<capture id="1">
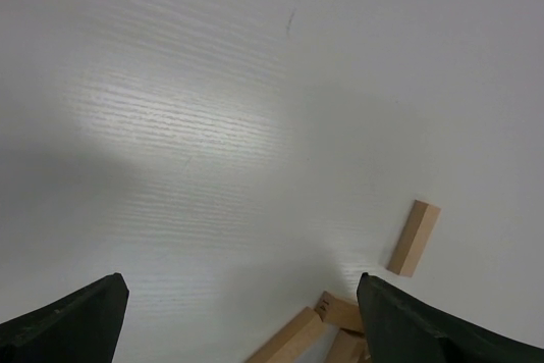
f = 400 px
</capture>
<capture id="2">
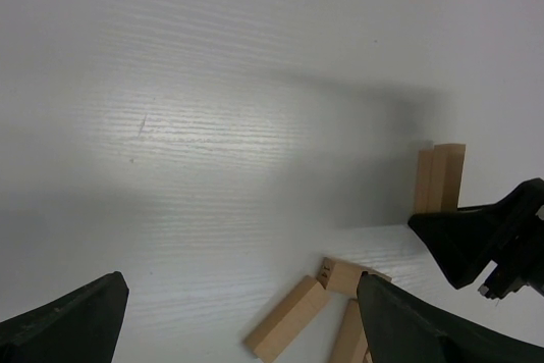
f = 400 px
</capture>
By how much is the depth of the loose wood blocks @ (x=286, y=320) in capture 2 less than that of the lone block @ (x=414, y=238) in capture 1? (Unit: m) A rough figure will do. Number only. 0.07
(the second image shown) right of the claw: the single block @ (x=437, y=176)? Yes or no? yes
